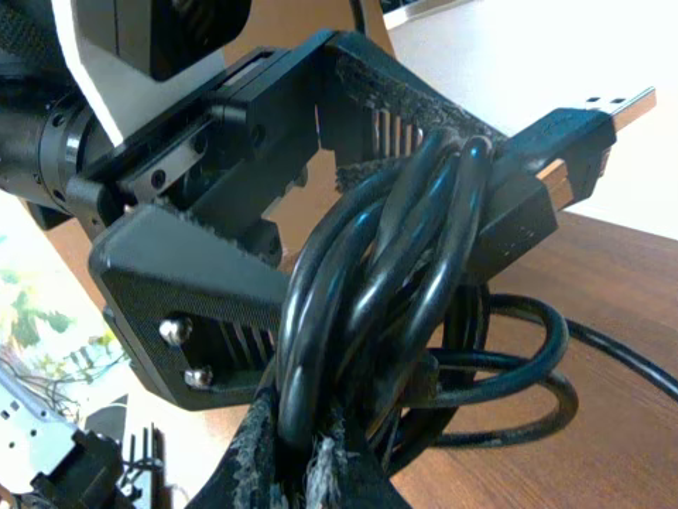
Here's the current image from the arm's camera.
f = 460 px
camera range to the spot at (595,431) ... 44.3 cm
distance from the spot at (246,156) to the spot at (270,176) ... 2.2 cm
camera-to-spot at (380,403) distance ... 9.2 cm
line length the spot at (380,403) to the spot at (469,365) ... 2.6 cm
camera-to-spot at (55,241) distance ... 86.1 cm
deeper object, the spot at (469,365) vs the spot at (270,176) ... the spot at (270,176)
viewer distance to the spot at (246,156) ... 14.6 cm
